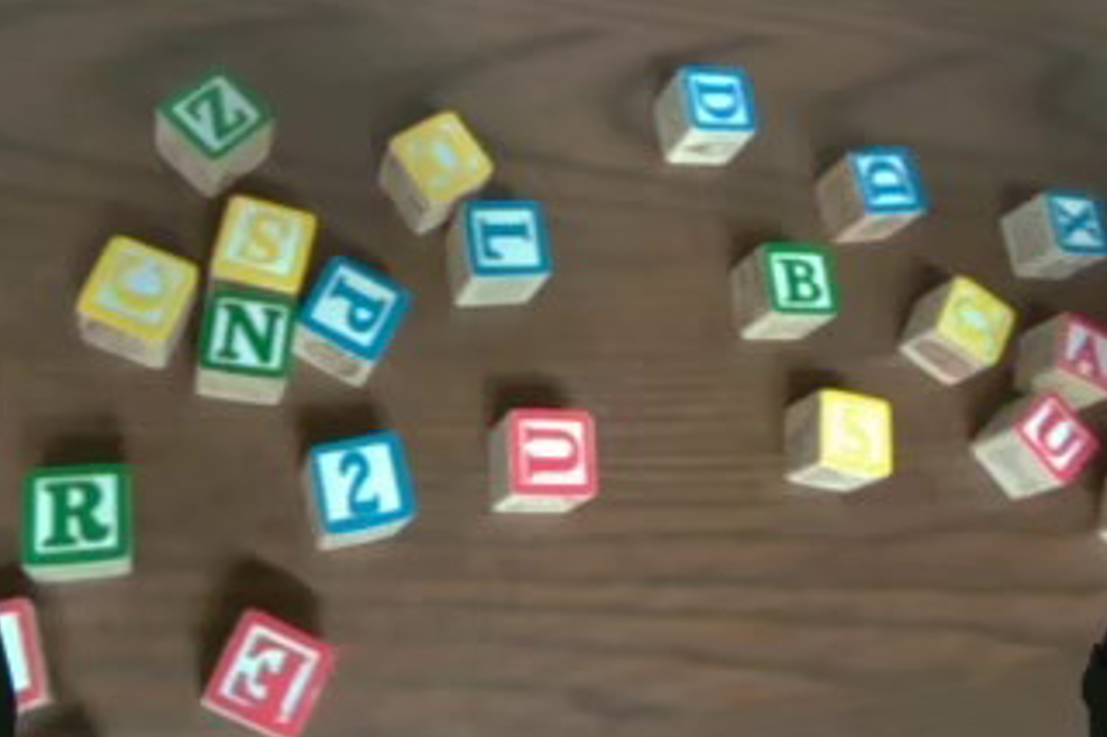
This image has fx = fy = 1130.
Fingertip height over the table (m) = 0.297
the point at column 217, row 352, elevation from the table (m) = 0.030
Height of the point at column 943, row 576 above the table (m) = 0.000
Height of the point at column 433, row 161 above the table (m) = 0.029
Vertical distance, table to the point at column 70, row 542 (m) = 0.029
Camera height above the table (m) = 0.393
